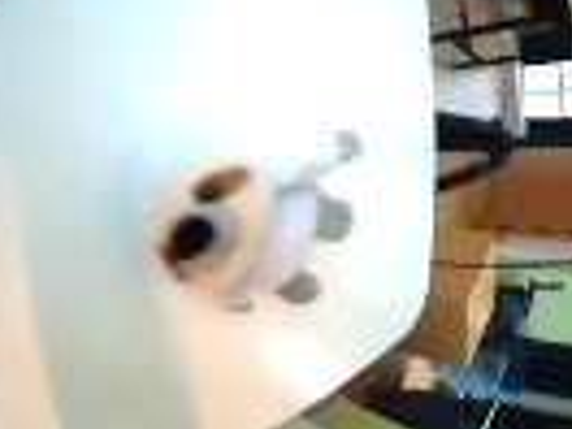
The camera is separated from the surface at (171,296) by 202 mm.
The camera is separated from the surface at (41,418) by 159 mm.
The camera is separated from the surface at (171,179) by 185 mm.
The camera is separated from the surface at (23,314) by 145 mm.
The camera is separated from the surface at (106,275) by 172 mm.
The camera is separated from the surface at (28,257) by 141 mm.
